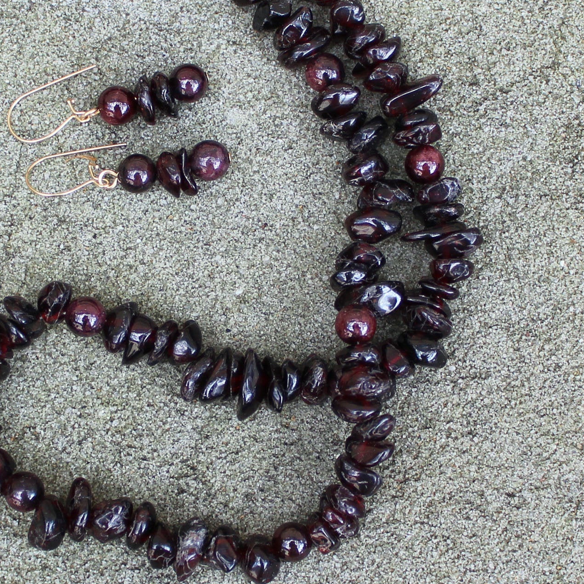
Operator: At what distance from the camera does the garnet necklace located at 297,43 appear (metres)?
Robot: 0.184
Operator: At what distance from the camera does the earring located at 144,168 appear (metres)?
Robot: 0.182
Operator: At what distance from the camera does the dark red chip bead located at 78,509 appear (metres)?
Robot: 0.177
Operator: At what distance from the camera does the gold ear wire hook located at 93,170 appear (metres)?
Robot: 0.188
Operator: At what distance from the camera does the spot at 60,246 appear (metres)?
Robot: 0.188
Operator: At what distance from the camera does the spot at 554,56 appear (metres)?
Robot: 0.191
